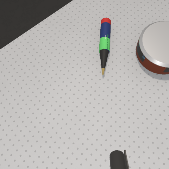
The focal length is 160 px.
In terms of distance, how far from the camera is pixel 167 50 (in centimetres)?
23.3

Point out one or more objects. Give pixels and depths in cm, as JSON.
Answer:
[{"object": "can", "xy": [164, 47], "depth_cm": 23.5}, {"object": "marker", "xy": [104, 41], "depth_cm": 26.8}]

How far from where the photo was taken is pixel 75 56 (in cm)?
28.5

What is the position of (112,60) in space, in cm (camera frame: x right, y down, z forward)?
(4.9, -4.2, 27.5)

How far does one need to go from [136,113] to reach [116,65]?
0.087 metres

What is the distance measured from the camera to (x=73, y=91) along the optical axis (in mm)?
264

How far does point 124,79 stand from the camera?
26.2 cm

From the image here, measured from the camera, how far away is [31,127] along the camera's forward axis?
251mm

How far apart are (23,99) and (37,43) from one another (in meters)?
0.106

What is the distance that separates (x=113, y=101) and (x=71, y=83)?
74 mm

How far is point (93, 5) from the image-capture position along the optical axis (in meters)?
0.320

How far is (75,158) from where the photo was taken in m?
0.229

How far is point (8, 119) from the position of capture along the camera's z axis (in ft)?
0.849

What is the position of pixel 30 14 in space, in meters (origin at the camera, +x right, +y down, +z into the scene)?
(-0.480, -0.630, 1.498)
